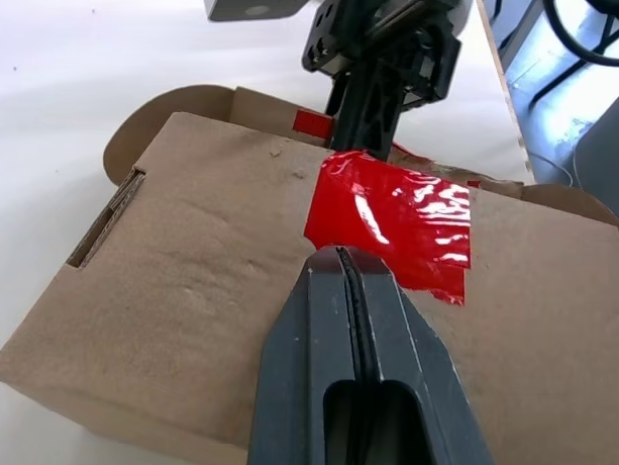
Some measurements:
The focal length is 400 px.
The distance from the camera to the spot at pixel (484, 307) comes out to 10.4 cm.
A string stretched from the red tape seen at (392, 220) to the spot at pixel (585, 202) would measure 6.7 cm.
Out of the red tape seen at (392, 220) and the spot at pixel (470, 176), closest to the camera is the red tape seen at (392, 220).
The picture puts the spot at pixel (604, 239) at a depth of 11.9 cm.
The picture puts the spot at pixel (94, 438) at a depth of 12.5 cm.
